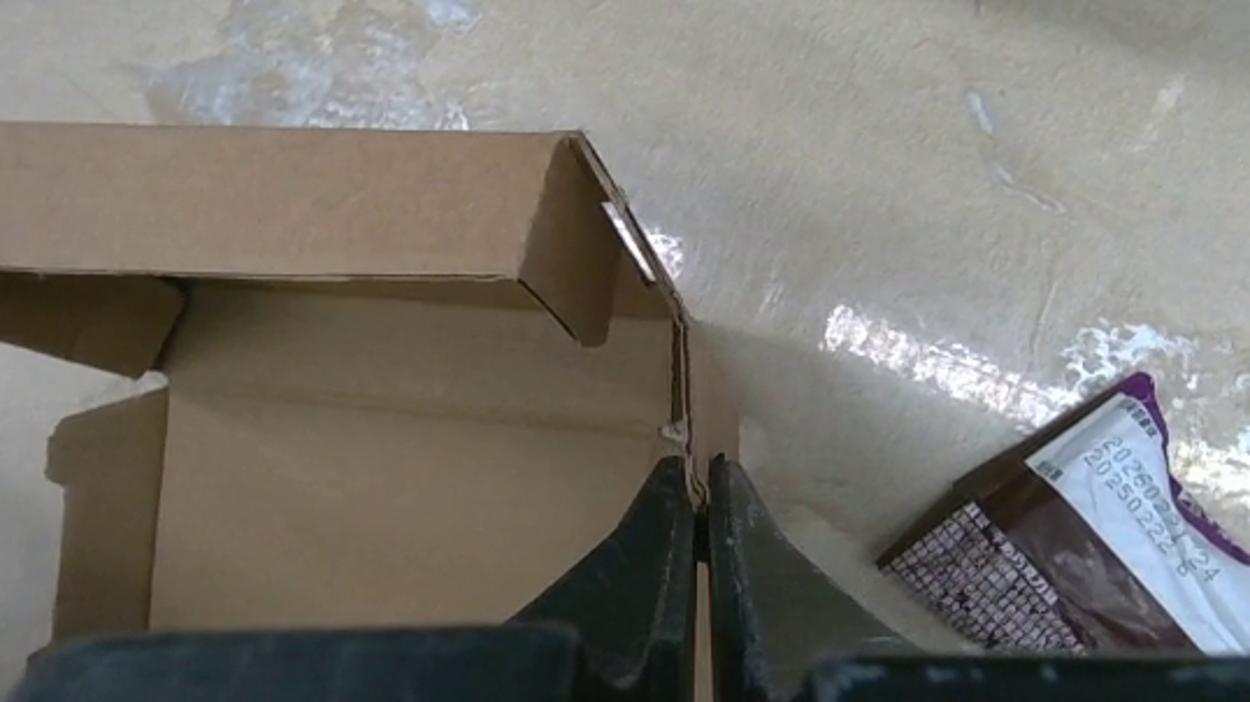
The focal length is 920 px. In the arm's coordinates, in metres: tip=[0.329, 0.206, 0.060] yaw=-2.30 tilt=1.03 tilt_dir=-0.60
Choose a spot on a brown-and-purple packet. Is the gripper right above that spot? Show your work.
Brown-and-purple packet: pixel (1067, 545)
Going straight down, the gripper lands at: (746, 482)
Gap right in the image ≈ 0.060 m
Gap up in the image ≈ -0.012 m
Image right, in the arm's axes = (cos(yaw), sin(yaw)) = (cos(-2.30), sin(-2.30)) = (-0.666, -0.746)
Image up, in the arm's axes = (-sin(yaw), cos(yaw)) = (0.746, -0.666)
Move = gap right * image right + gap up * image up = 0.060 * (-0.666, -0.746) + (-0.012) * (0.746, -0.666) = (-0.049, -0.037) m
Target = tip + move = (0.329, 0.206) + (-0.049, -0.037) = (0.280, 0.169) m
Distance to move = sqrt((-0.049)^2 + (-0.037)^2) = 0.061 m
Lined up (within 0.02 m)? 0.061 >= 0.02, so no
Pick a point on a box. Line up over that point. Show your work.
Box: pixel (421, 340)
Going straight down, the gripper lands at: (746, 482)
Gap right in the image ≈ -0.073 m
Gap up in the image ≈ 0.031 m
Image right, in the arm's axes = (cos(yaw), sin(yaw)) = (cos(-2.30), sin(-2.30)) = (-0.666, -0.746)
Image up, in the arm's axes = (-sin(yaw), cos(yaw)) = (0.746, -0.666)
Move = gap right * image right + gap up * image up = -0.073 * (-0.666, -0.746) + 0.031 * (0.746, -0.666) = (0.072, 0.034) m
Target = tip + move = (0.329, 0.206) + (0.072, 0.034) = (0.401, 0.240) m
Distance to move = sqrt(0.072^2 + 0.034^2) = 0.080 m
Lined up before moving (within 0.02 m)? 0.080 >= 0.02, so no
